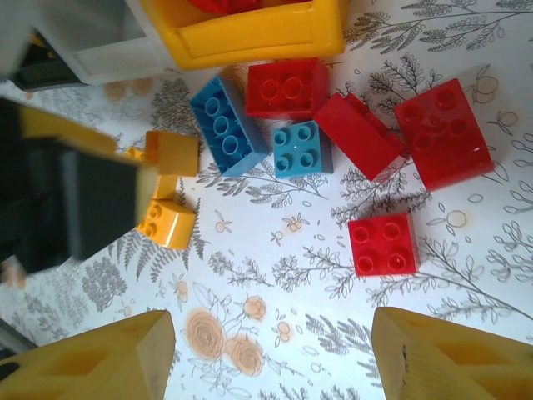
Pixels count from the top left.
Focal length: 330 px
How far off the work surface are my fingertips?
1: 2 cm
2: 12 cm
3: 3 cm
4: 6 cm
2
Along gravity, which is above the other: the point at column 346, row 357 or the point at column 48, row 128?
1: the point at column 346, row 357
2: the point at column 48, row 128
2
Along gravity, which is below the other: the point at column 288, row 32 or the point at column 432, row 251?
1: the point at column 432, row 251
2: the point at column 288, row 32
1
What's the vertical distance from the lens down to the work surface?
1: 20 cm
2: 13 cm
1
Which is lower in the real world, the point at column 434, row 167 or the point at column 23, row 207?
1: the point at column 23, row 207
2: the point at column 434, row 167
2
